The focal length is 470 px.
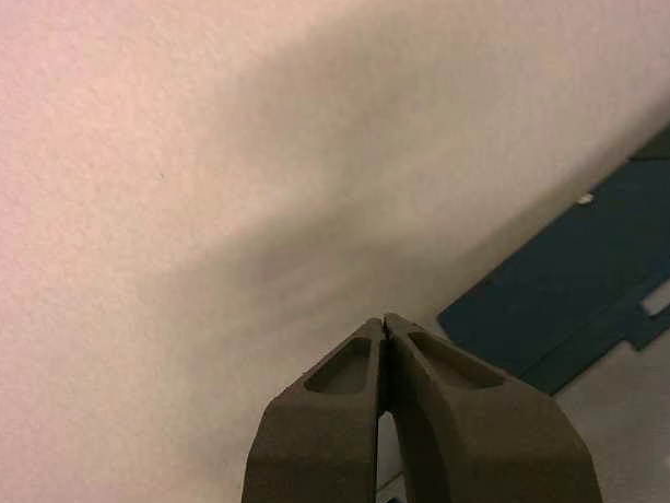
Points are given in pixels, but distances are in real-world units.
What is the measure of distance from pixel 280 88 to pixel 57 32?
8.5cm

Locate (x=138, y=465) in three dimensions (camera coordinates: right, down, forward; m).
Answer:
(-0.087, 0.095, 0.212)

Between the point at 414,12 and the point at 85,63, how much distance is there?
126mm

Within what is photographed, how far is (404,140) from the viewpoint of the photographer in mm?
185

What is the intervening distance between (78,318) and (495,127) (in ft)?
0.614

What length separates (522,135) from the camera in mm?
184

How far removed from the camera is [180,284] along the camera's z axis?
19.6cm

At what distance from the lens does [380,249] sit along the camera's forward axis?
193 mm

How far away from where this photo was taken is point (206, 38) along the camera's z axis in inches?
7.04

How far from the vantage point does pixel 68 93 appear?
0.183m

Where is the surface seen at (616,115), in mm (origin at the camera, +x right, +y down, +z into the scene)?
(112, -54, 183)

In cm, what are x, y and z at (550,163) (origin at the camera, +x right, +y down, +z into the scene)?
(8.7, -3.5, 18.6)

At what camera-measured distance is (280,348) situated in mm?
201

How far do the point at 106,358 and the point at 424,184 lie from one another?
15.1 centimetres

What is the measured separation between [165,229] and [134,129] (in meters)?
0.040

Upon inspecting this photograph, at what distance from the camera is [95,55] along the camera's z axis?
0.180 meters

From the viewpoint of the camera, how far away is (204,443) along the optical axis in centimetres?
21.0

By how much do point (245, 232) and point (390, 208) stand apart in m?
0.059
